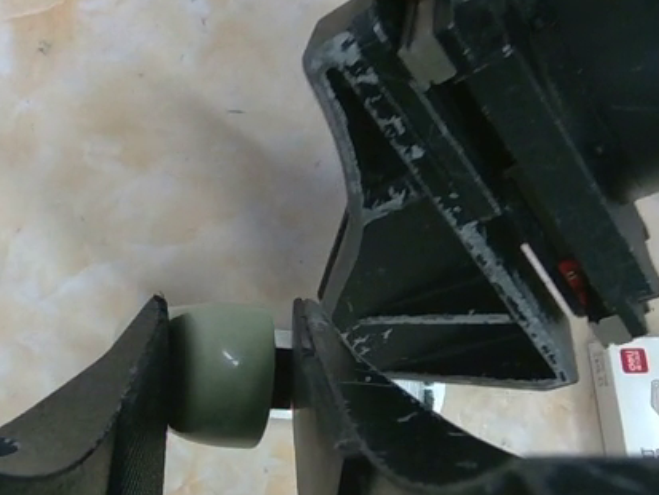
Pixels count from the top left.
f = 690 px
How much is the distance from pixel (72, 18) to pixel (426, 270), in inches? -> About 7.7in
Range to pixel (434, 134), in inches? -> About 5.3in
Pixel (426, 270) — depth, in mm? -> About 172mm
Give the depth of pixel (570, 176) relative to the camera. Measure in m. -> About 0.135m
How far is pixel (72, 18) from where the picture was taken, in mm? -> About 276mm
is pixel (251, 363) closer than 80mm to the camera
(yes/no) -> No
